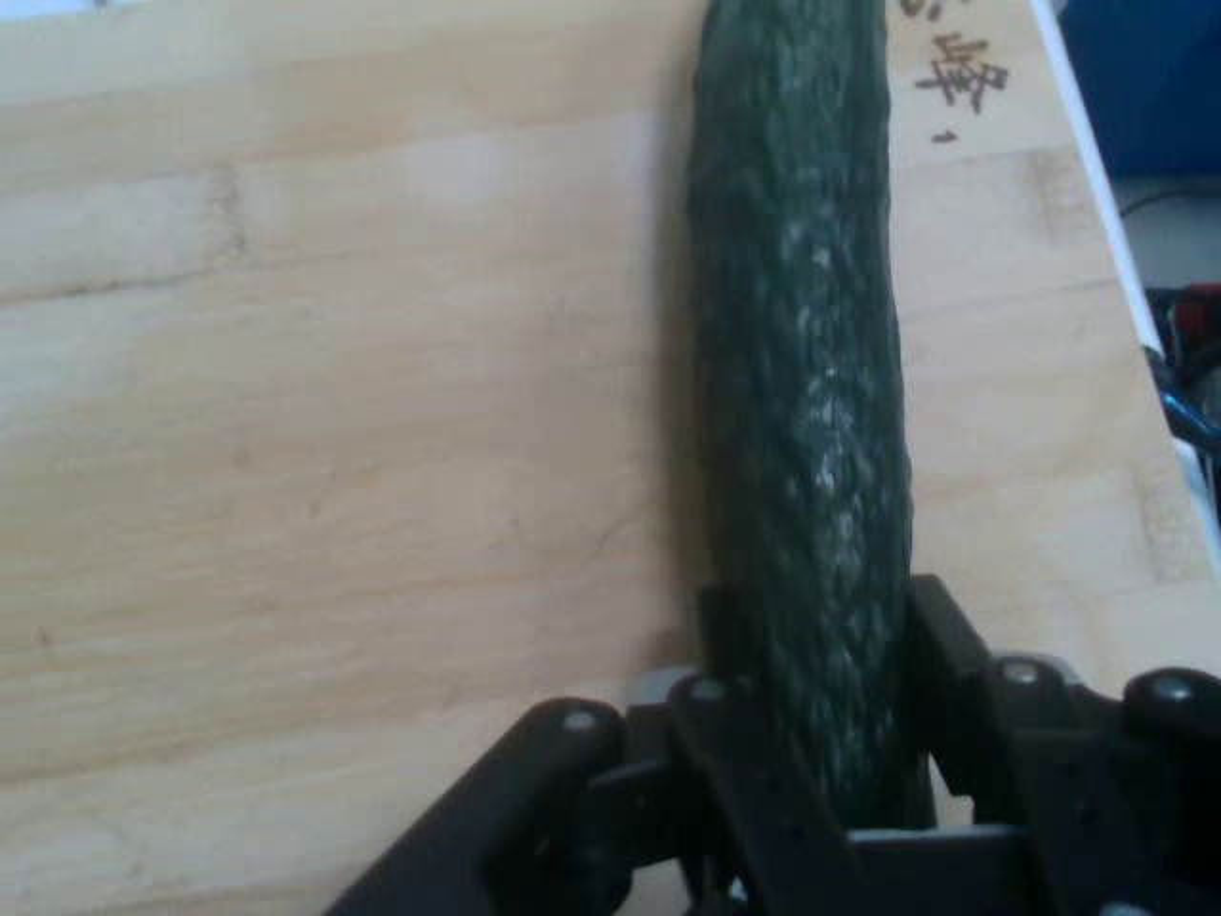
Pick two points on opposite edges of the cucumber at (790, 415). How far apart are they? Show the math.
Real span ≈ 3.2 cm
Endpoints: (702, 421), (904, 408)
Apparent span = √((904 - 702)² + (421 - 408)²) = 202 px
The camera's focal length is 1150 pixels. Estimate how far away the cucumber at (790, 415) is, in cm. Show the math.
Depth = focal length × real span / apparent span = 1150 × 3.2 / 202 = 18.2 cm
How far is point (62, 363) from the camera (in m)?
0.23
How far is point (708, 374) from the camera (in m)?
0.19
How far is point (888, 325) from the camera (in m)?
0.19
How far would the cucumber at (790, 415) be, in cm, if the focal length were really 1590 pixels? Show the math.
Depth = focal length × real span / apparent span = 1590 × 3.2 / 202 = 25.2 cm
